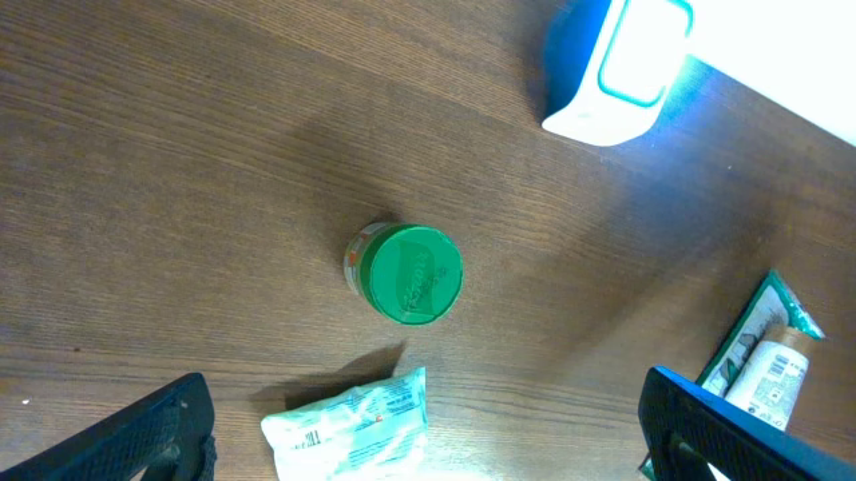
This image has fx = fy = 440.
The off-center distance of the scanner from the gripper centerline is 0.15 meters to the right.
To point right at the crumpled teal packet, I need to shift 0.06 meters to the left and 0.20 meters down.
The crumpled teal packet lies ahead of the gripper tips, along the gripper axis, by 0.16 meters.
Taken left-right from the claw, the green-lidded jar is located 0.01 meters to the left.
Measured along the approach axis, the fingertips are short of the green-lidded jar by 0.17 meters.
